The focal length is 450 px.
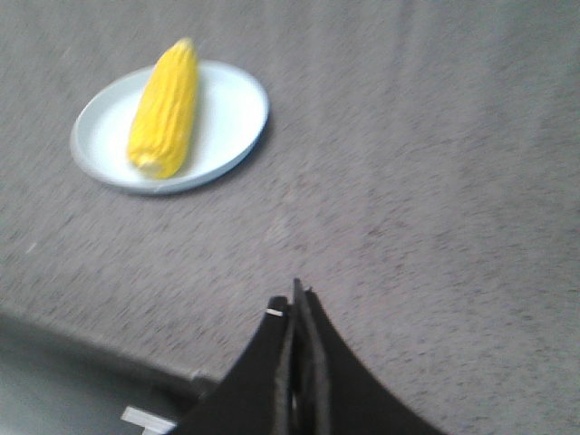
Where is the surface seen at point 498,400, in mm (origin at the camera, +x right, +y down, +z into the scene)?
(127, 116, 270)

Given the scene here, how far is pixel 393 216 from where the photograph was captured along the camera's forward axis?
1.205 feet

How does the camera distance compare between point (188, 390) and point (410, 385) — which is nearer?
point (410, 385)

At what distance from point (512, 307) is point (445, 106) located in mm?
229

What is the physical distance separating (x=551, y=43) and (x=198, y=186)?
447mm

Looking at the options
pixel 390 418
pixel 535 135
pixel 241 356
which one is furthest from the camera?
pixel 535 135

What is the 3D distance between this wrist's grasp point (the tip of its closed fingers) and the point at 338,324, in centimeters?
19.8

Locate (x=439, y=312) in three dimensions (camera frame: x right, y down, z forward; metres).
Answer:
(0.105, 0.073, 0.309)

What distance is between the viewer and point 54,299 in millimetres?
328

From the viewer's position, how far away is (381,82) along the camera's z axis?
0.494 meters

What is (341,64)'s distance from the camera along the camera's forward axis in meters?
0.519

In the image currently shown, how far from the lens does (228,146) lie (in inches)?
16.69

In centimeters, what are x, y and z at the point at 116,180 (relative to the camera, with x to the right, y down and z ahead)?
(-14.7, -2.3, 38.7)

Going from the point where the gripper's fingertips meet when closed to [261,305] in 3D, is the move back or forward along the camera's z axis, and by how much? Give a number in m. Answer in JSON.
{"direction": "forward", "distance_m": 0.201}

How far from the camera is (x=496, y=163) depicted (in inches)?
15.85

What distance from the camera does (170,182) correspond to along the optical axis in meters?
0.379

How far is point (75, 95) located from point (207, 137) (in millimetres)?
174

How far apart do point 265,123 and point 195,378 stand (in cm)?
25.8

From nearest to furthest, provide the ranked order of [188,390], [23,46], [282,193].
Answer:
[188,390]
[282,193]
[23,46]

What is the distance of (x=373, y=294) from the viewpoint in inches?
12.60

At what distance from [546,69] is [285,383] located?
0.541 meters

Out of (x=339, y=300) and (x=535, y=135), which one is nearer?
(x=339, y=300)

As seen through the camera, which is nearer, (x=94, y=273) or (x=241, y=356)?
(x=241, y=356)

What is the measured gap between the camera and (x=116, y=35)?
0.580 meters

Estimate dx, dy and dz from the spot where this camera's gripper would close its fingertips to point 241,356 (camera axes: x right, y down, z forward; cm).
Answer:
(-1.2, -0.4, -3.3)

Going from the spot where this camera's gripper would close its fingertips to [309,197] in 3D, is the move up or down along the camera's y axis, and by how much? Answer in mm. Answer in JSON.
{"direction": "up", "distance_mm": 40}

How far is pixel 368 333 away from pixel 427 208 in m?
0.125
